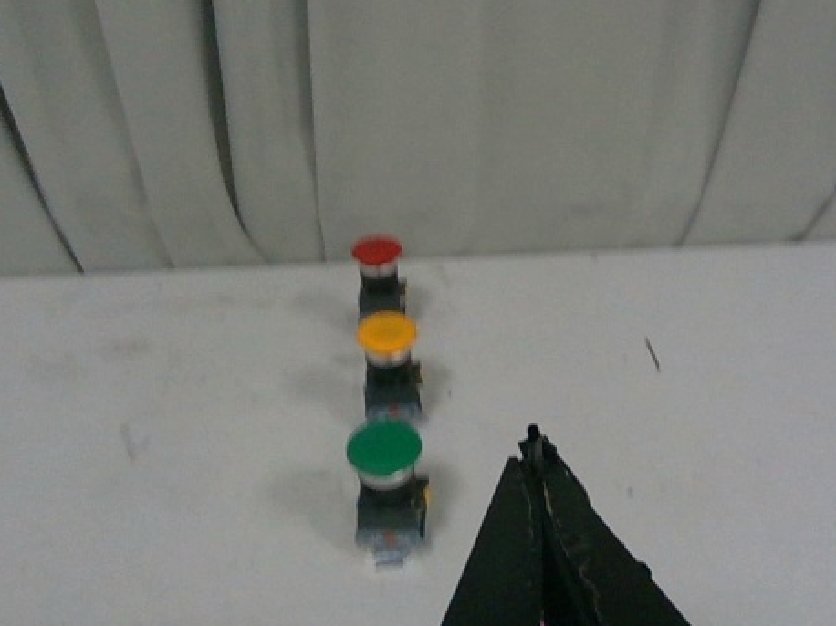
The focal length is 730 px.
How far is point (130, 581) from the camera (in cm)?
39.0
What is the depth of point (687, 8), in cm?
54.3
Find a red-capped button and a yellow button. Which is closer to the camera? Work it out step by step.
Red-capped button: at (375, 249), depth ≈ 54.9 cm
Yellow button: at (387, 331), depth ≈ 45.4 cm
Depths: 45.4 < 54.9
Closer: yellow button
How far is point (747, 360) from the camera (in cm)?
54.3
